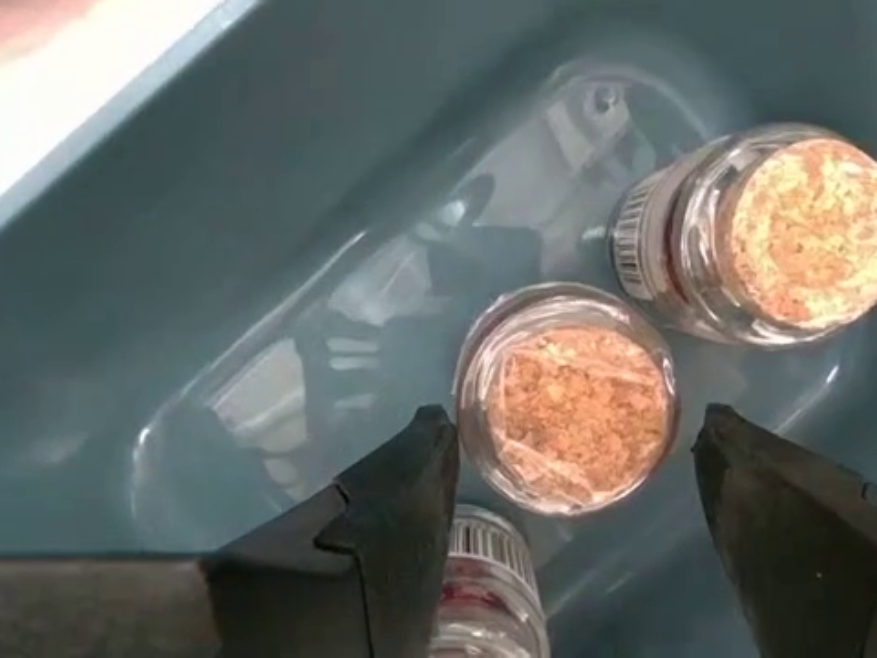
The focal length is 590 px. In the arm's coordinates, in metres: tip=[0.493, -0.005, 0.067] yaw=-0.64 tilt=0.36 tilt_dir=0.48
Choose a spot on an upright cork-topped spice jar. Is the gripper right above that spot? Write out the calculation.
Upright cork-topped spice jar: at (565, 392)
Going straight down, the gripper lands at: (575, 437)
Gap right in the picture ≈ -0.006 m
Gap up in the picture ≈ 0.010 m
Picture right, in the arm's axes = (cos(yaw), sin(yaw)) = (cos(-0.64), sin(-0.64)) = (0.802, -0.597)
Picture up, in the arm's axes = (-sin(yaw), cos(yaw)) = (0.597, 0.802)
Move = gap right * picture right + gap up * picture up = -0.006 * (0.802, -0.597) + 0.010 * (0.597, 0.802) = (0.001, 0.012) m
Goal = tip + move = (0.493, -0.005) + (0.001, 0.012) = (0.494, 0.007) m
Length of the move = sqrt(0.001^2 + 0.012^2) = 0.012 m
Lined up (within 0.02 m)? 0.012 < 0.02, so yes
